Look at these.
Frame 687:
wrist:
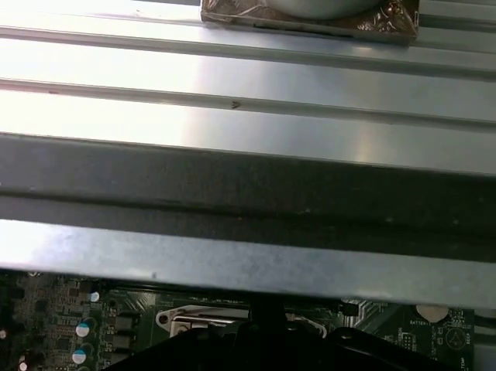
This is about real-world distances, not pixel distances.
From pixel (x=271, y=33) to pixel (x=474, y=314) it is 23cm.
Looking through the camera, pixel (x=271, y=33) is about 23cm away.
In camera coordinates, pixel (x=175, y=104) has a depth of 22cm.
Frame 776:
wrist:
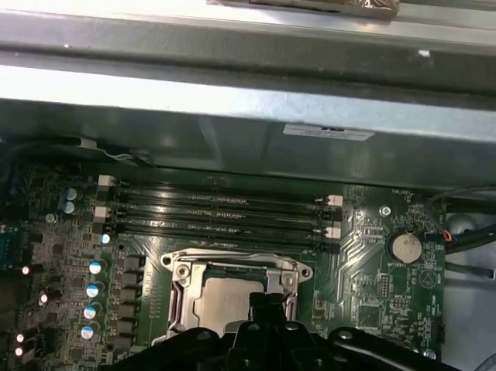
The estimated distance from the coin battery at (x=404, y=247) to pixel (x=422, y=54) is 17cm.
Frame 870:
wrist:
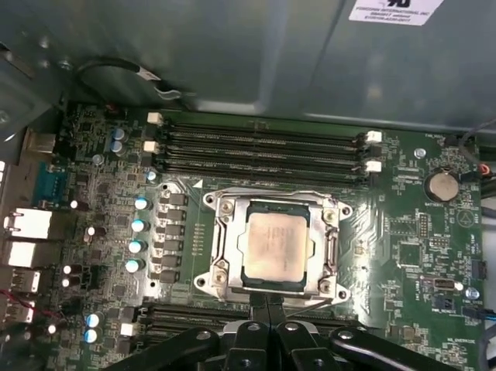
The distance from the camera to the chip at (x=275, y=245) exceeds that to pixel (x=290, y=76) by 3cm.
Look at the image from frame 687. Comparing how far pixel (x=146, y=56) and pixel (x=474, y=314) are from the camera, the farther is pixel (x=146, y=56).
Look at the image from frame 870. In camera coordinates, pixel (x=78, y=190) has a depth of 21cm.
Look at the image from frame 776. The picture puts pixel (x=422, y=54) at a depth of 6cm.
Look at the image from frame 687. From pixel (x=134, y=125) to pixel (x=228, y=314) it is 14cm.
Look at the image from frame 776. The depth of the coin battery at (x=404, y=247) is 20cm.
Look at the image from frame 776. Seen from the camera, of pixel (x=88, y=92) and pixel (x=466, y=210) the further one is pixel (x=466, y=210).
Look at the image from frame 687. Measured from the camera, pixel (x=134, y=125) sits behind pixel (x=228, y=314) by 3cm.
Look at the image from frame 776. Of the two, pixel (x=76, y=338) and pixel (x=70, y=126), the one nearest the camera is pixel (x=70, y=126).
